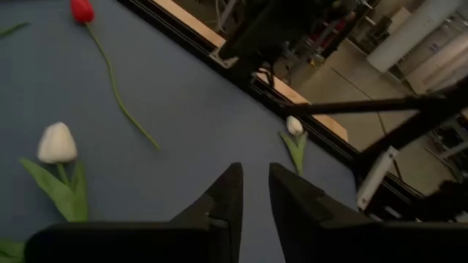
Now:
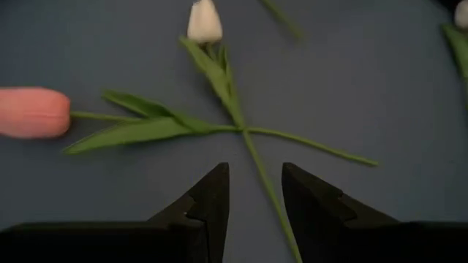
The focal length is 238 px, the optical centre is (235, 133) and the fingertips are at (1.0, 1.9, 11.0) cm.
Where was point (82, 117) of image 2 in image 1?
out of view
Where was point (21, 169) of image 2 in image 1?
out of view
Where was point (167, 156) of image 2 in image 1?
out of view
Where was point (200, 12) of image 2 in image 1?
[53, 136]
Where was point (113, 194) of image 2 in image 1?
out of view
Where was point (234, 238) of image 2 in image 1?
out of view
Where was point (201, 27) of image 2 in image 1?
[52, 148]
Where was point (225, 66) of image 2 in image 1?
[76, 184]
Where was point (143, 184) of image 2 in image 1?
out of view
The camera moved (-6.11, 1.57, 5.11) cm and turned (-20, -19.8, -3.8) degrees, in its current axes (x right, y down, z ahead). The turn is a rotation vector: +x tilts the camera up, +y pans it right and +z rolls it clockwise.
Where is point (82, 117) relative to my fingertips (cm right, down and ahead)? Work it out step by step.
In image 1: out of view, so can't triangulate
Estimated depth ≈ 19.4 cm
Right of the camera = (x − centre x) × depth ÷ focal length = (82 − 235) × 19.4 ÷ 238 = -12.5 cm
Down from the camera = (y − centre y) × depth ÷ focal length = (117 − 133) × 19.4 ÷ 238 = -1.3 cm
Offset = (right, down, depth) − fingertips = (-12.5, -1.3, 19.4) − (1.0, 1.9, 11.0) = (-13.5, -3.2, 8.4) cm
Between the fingers? no
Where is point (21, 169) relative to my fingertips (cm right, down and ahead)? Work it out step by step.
In image 1: out of view, so can't triangulate
Estimated depth ≈ 17.3 cm
Right of the camera ≈ -15.8 cm
Down from the camera ≈ 2.7 cm
Offset = (right, down, depth) − fingertips = (-15.8, 2.7, 17.3) − (1.0, 1.9, 11.0) = (-16.8, 0.8, 6.3) cm
Between the fingers? no
